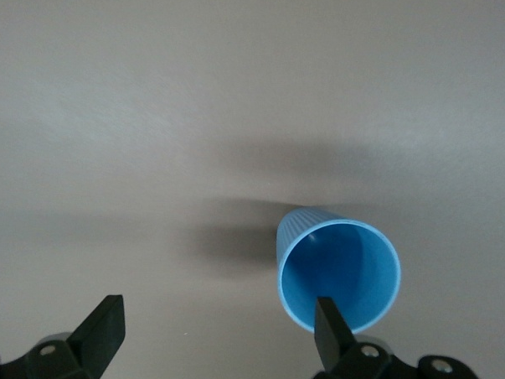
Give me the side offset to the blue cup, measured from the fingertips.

Right by 97 mm.

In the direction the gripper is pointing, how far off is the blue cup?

Around 128 mm.

